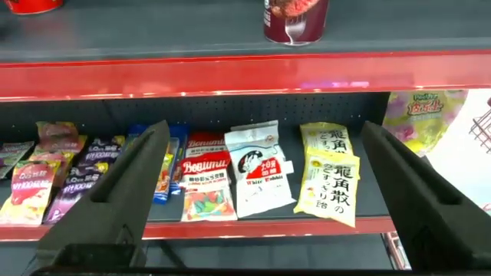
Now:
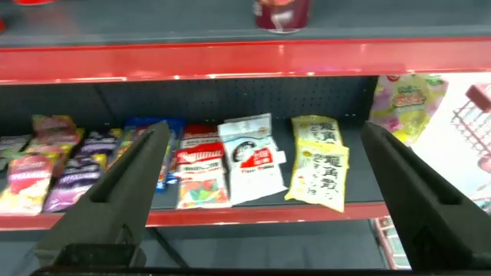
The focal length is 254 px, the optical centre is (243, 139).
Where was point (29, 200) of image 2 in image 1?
[30, 210]
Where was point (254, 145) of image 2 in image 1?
[261, 154]
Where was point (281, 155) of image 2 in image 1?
[289, 165]
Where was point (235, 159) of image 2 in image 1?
[242, 170]
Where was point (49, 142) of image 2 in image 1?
[52, 149]
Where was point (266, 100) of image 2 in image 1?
[273, 107]
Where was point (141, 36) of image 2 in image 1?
[141, 49]
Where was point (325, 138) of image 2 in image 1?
[335, 147]
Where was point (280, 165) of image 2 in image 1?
[288, 175]
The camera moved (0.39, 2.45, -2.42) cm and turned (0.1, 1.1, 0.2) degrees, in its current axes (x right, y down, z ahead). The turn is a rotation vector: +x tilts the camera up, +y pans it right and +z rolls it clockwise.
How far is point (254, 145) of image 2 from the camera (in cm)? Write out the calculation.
In image 1: (261, 154)
Lens distortion: small
With the camera's turn undone = (261, 154) rotated by (-0.1, -1.1, -0.2) degrees = (256, 154)
Disparity in y = 154 - 145 = 9 px, too small to triangulate
Estimated depth ≈ 65.7 cm
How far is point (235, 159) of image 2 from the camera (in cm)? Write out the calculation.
In image 1: (242, 170)
Lens distortion: small
With the camera's turn undone = (242, 170) rotated by (-0.1, -1.1, -0.2) degrees = (237, 170)
Disparity in y = 170 - 159 = 11 px
Pixels from centre = 170 - 139 = 31 px
Depth = (focal length * move down - pixels from centre * move ahead) / disparity = (254 * 2.45 - 31 * (-2.42)) / 11 = (622.3 - (-75.02)) / 11 = 697.32 / 11 = 63.4 cm
